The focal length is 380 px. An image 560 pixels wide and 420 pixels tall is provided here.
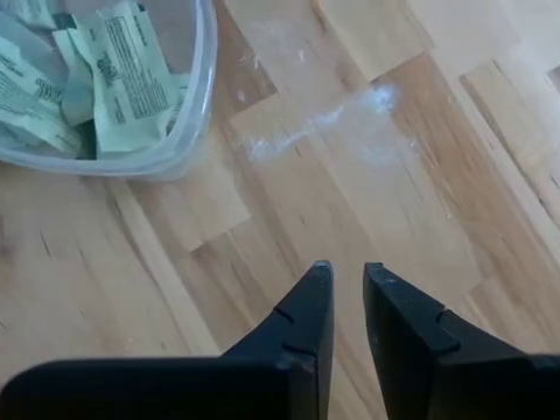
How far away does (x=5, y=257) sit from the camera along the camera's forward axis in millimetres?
187

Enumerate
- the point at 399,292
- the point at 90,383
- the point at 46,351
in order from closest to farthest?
the point at 90,383, the point at 399,292, the point at 46,351

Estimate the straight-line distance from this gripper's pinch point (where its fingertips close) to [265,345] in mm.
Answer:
51

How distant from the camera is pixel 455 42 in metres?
0.198

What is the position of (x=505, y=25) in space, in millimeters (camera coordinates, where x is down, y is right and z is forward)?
(-104, 126, 199)

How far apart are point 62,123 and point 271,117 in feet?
0.332

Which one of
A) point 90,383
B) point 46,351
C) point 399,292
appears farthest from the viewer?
point 46,351

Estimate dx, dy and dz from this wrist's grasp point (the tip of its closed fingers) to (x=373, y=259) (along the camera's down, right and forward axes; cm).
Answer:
(0.6, 2.5, 7.5)

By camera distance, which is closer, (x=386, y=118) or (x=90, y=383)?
(x=90, y=383)

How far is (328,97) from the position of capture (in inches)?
7.70

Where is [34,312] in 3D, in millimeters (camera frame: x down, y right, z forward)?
(47, -112, 183)

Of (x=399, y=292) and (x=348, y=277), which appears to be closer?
(x=399, y=292)

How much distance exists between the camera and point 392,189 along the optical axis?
0.187 meters

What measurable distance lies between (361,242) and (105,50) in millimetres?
140

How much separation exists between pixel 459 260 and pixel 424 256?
18 millimetres

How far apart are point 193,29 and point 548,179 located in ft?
0.665

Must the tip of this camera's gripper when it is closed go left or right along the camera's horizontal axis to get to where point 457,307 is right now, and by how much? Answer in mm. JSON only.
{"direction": "right", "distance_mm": 66}

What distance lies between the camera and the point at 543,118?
191 millimetres

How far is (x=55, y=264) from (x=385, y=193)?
0.161 m

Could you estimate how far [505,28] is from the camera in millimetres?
199

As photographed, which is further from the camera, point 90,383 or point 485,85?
point 485,85

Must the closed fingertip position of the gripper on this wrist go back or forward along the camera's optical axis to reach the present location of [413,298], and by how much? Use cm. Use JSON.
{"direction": "back", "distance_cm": 2.9}

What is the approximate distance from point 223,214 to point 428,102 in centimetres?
12.1

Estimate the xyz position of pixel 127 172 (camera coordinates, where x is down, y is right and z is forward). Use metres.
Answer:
(-0.016, -0.064, 0.166)

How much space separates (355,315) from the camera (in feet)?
0.587

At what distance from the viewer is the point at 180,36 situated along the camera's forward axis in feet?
0.662

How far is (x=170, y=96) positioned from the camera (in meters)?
0.163
